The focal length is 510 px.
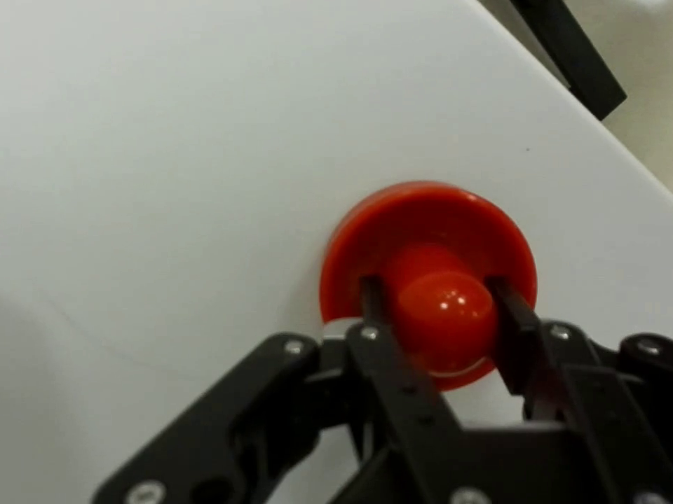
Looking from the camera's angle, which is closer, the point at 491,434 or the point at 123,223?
the point at 491,434

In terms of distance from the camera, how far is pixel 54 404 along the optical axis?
199 millimetres

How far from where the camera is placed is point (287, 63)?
17.4cm

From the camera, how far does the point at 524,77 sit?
18.2 centimetres

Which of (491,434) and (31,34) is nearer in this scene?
(491,434)

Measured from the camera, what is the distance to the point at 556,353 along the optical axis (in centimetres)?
11.8

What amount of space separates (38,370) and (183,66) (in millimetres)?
126

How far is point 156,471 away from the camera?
8.3 cm

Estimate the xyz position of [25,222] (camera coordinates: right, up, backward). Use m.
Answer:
(-0.109, 0.010, -0.181)

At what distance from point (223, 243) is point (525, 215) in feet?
0.38

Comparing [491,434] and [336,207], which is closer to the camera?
[491,434]

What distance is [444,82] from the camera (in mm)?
180

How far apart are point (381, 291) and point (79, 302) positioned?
0.370 feet

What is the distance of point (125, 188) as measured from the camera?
0.18 m

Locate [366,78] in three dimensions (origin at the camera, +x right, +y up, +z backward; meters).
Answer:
(0.010, 0.060, -0.177)

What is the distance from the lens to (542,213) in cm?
19.7

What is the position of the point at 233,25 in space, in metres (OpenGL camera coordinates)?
(-0.034, 0.074, -0.168)

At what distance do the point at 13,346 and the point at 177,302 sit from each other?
6.2 centimetres

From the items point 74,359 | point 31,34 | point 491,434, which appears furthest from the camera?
point 74,359

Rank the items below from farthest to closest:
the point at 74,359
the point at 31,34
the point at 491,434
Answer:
the point at 74,359
the point at 31,34
the point at 491,434

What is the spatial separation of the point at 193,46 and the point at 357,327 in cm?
11.0

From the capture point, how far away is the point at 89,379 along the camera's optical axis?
0.20 meters

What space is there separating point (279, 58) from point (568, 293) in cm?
14.4
